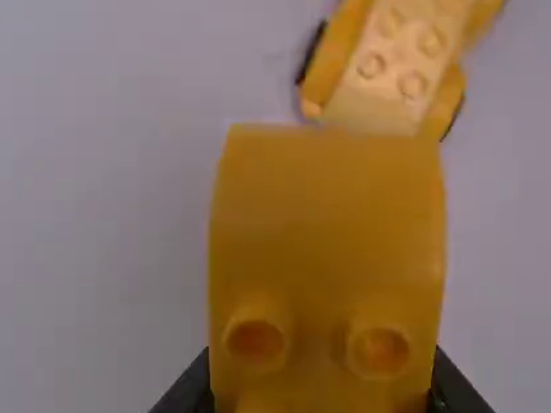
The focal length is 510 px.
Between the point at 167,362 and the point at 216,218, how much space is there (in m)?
0.172

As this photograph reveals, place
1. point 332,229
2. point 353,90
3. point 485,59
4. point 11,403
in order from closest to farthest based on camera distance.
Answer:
point 332,229 < point 353,90 < point 485,59 < point 11,403

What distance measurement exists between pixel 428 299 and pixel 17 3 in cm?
20.6

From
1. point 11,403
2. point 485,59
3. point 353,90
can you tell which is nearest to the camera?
point 353,90

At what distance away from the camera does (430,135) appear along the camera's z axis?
181 millimetres

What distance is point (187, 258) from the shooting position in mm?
218

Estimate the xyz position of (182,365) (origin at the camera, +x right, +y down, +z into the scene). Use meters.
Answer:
(-0.039, 0.068, 0.224)

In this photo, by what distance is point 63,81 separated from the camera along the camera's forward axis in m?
0.209

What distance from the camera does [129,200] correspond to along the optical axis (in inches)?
8.46

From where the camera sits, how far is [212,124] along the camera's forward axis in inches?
8.29

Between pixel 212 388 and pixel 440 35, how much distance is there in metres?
0.141

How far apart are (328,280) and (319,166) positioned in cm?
1.6

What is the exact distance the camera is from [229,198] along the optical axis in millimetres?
70

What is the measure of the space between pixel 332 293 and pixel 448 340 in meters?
0.174

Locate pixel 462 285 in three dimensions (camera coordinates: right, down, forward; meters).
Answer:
(0.082, 0.035, 0.219)

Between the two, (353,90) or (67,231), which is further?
(67,231)

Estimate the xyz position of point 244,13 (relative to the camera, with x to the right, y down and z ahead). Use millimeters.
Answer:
(-12, -78, 204)

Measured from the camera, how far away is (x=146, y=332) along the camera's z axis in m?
0.222

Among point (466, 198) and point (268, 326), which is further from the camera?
point (466, 198)

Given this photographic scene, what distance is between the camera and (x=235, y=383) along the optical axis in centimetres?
7.5

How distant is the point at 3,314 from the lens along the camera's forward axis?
22.2 cm

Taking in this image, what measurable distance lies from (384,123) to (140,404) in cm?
15.7

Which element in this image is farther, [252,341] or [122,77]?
[122,77]
